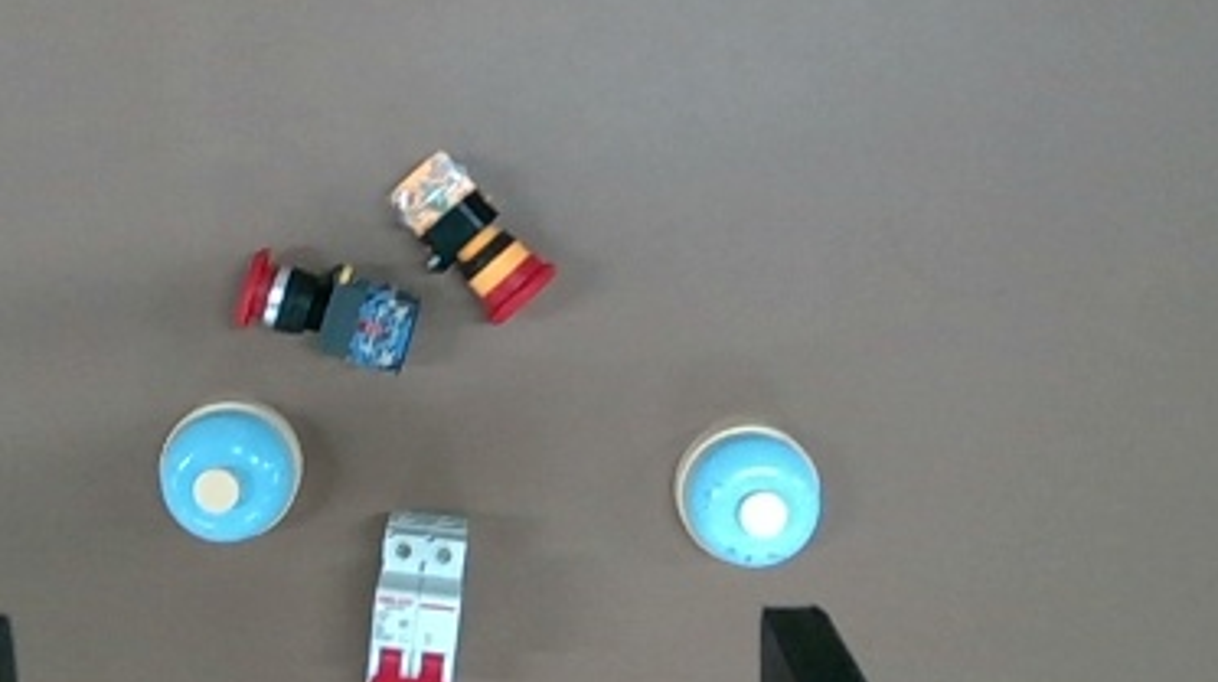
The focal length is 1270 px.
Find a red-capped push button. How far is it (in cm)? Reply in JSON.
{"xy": [321, 308], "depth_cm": 56.0}
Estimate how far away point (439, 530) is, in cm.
56.1
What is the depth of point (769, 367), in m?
0.583
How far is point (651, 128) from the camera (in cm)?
58.0
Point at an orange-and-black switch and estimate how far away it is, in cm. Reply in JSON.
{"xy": [465, 233], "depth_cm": 55.6}
